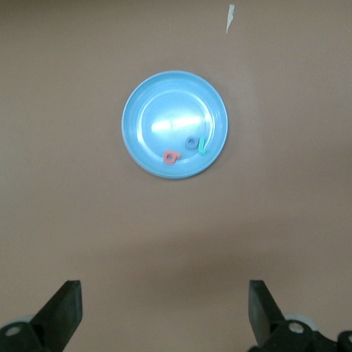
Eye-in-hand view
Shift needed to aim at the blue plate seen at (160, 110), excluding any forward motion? 0.036 metres to the left and 0.160 metres up
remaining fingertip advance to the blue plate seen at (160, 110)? approximately 0.395 metres
